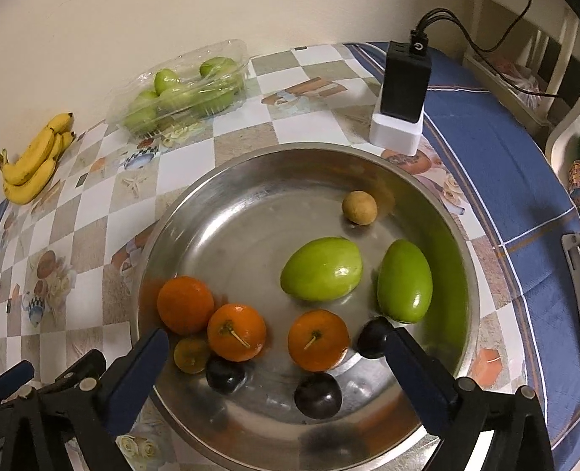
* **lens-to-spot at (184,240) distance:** 19.2 centimetres
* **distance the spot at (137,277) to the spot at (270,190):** 12.7 centimetres
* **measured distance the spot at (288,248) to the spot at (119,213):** 19.2 centimetres
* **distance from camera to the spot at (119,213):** 23.6 centimetres
